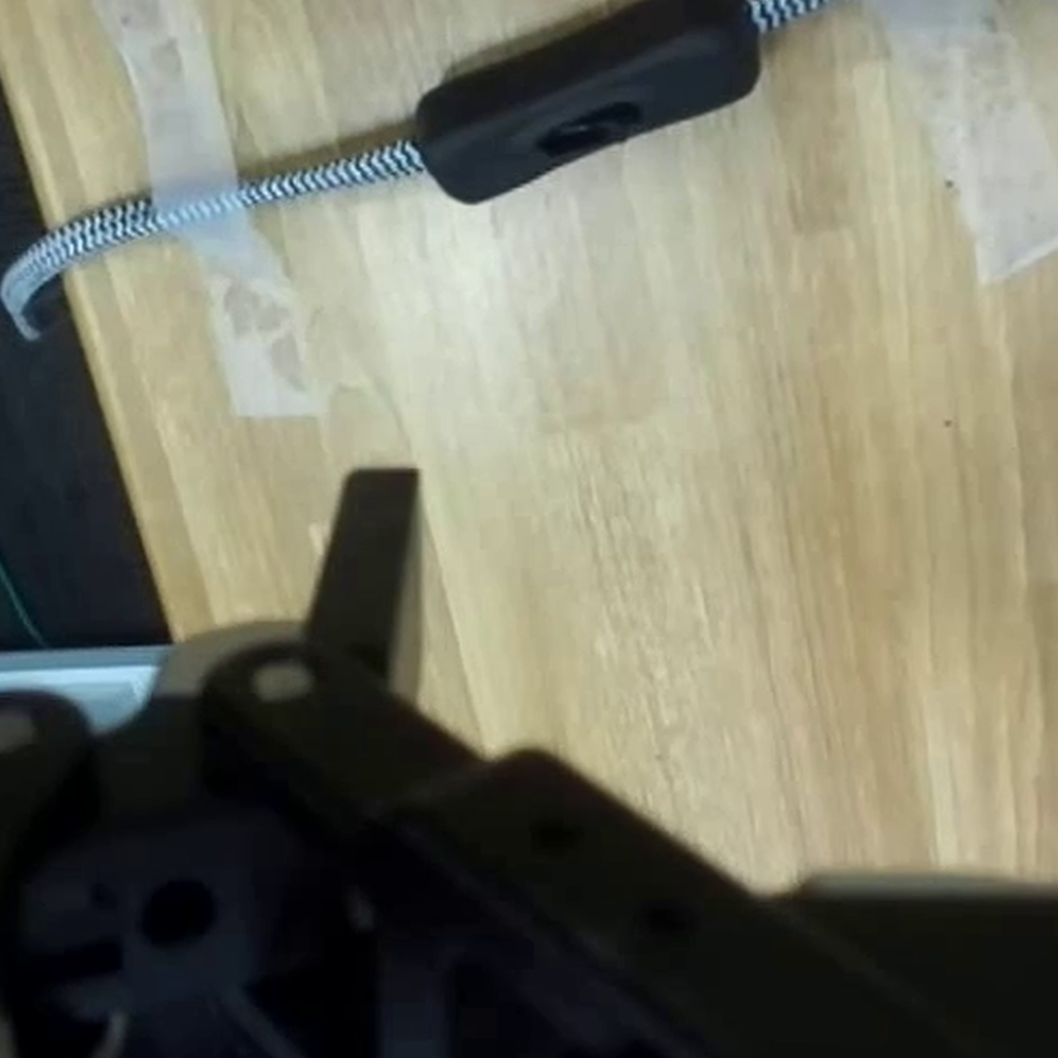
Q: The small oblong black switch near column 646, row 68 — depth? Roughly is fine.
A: 25 cm
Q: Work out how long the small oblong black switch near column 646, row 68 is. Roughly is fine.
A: 6 cm
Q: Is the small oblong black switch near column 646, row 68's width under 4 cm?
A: yep
